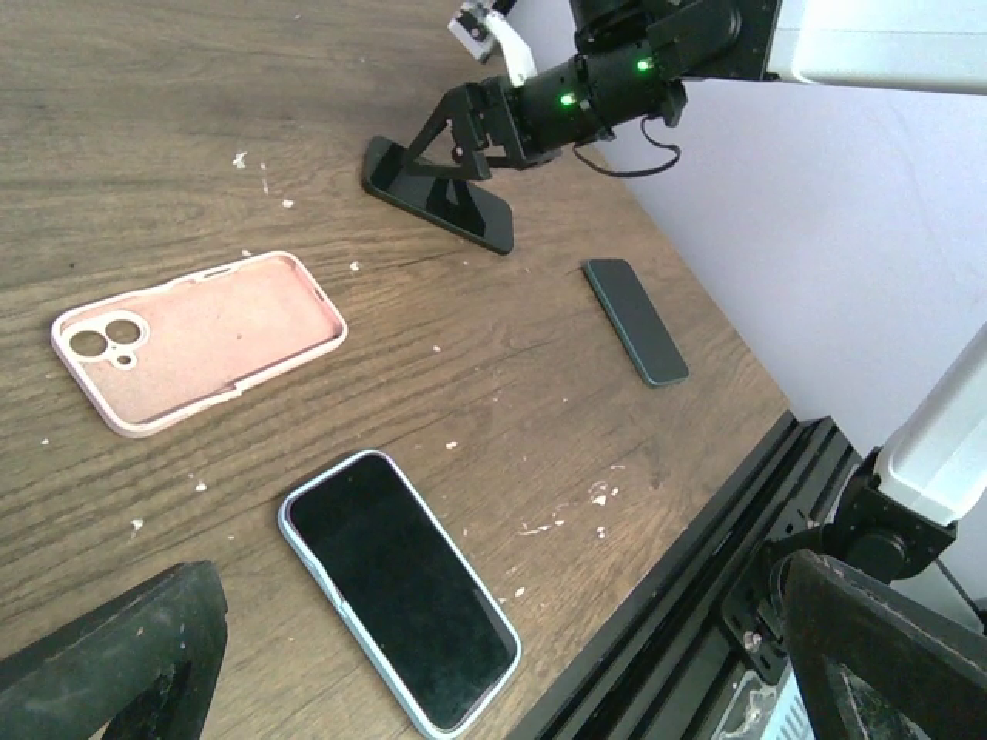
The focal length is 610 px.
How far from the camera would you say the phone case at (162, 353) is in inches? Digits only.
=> 13.0
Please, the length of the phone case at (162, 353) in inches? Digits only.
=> 6.0
